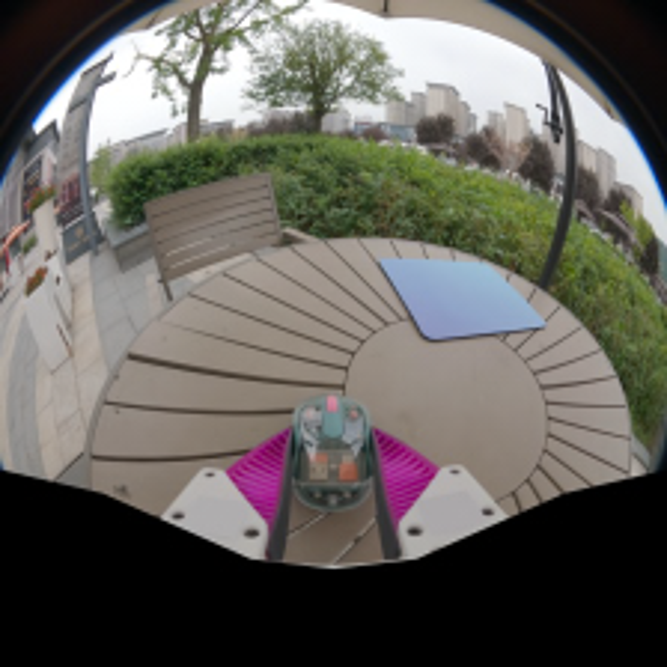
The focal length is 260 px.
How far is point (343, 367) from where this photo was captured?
268 mm

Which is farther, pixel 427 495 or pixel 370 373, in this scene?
pixel 370 373

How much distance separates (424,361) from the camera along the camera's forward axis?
0.904ft

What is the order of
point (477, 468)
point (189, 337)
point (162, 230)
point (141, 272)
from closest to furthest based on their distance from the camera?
point (477, 468), point (189, 337), point (162, 230), point (141, 272)

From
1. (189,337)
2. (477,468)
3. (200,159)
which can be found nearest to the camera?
(477,468)

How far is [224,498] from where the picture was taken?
0.076 m

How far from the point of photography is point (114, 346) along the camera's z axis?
50.25 inches

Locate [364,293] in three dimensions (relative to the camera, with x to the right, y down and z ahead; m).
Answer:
(0.044, -0.057, 0.370)

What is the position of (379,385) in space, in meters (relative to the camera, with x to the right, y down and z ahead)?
(0.045, 0.052, 0.251)

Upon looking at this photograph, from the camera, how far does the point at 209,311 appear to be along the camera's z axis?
12.92 inches

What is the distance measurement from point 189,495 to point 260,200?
3.162 ft

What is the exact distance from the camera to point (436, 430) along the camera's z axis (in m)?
0.212

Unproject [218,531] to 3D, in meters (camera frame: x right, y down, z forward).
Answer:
(-0.037, 0.064, 0.058)

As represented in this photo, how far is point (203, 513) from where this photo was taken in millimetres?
65

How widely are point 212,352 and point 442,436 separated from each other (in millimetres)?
252

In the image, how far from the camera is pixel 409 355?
0.282 metres

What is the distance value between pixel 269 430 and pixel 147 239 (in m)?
2.853

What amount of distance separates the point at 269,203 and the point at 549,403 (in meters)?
0.987

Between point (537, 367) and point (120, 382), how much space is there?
1.724 ft

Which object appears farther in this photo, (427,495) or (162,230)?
(162,230)

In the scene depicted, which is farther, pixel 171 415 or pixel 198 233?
pixel 198 233

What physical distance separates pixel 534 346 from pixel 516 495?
234 millimetres

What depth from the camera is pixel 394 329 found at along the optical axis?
1.034 feet
